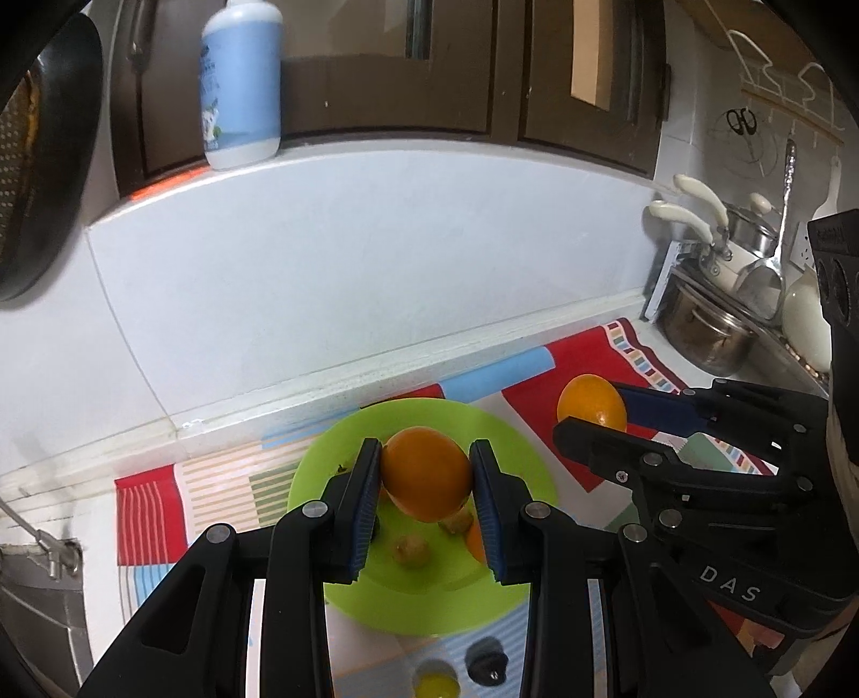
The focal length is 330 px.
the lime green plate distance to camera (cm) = 19.0
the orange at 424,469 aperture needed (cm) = 3.4
